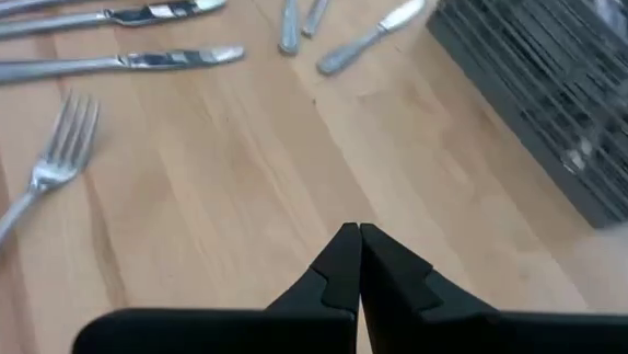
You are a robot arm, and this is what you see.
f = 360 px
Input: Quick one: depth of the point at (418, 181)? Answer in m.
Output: Around 0.323 m
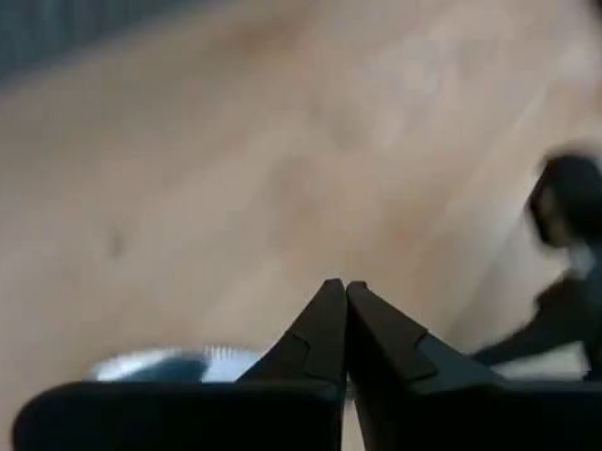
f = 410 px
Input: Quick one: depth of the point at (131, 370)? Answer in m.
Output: Around 0.132 m
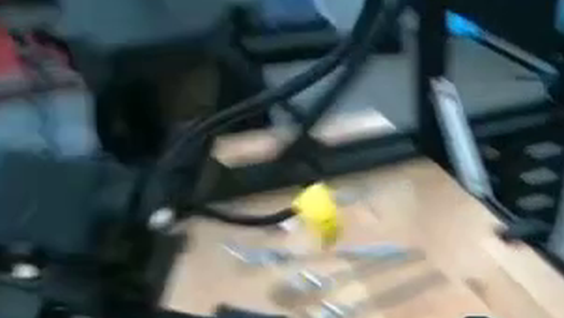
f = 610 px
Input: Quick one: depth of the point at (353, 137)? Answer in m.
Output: Around 0.883 m
